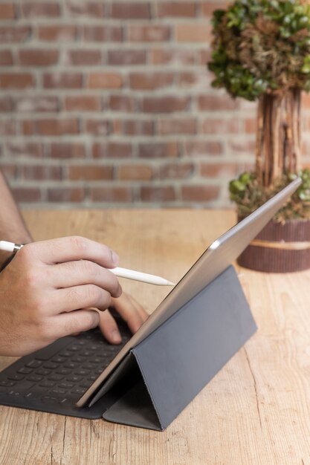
Is the tablet near (199,275) more distant from the camera than 2 metres?
A) No
B) Yes

A

So how far away from us is the keyboard key near (51,350) in this picture?
A) 0.570 metres
B) 0.808 metres
C) 1.627 metres
D) 1.147 metres

D

Estimate the distance that separates the keyboard key near (51,350) and the gray tablet case near (180,356).
A) 0.431 metres
B) 0.169 metres
C) 0.270 metres

B

